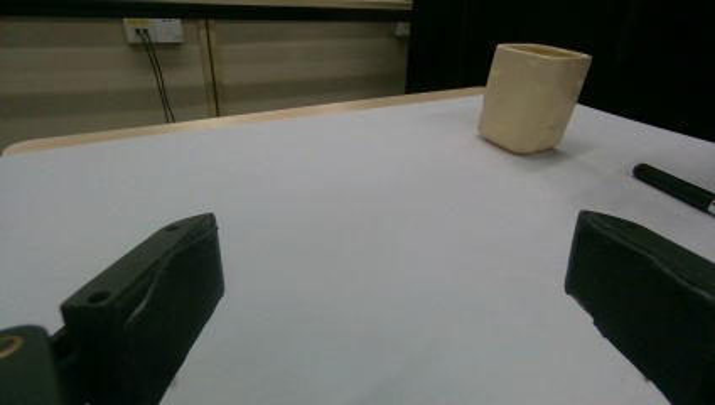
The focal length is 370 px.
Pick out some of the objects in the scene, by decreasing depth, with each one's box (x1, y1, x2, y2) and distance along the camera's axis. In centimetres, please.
1. white power outlet: [123, 19, 184, 44]; 120.6 cm
2. beige ceramic cup: [479, 44, 592, 154]; 38.1 cm
3. black marker pen: [632, 164, 715, 214]; 36.4 cm

